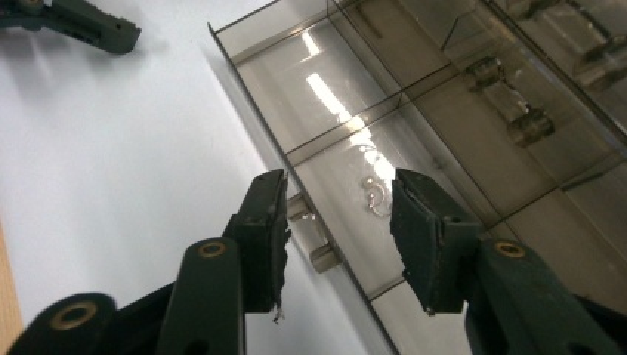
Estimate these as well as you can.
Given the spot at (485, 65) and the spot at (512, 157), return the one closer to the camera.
The spot at (485, 65) sits closer.
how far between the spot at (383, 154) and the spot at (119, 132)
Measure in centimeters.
About 14.5 centimeters.
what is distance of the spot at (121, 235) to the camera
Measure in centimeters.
Roughly 15.9 centimeters.
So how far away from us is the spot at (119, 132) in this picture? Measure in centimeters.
17.8 centimeters, roughly.
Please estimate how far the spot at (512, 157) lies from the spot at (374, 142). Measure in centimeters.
roughly 6.8 centimeters
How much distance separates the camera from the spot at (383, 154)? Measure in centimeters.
Maybe 16.4 centimeters.
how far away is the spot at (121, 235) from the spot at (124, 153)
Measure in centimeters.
Estimated: 4.5 centimeters.
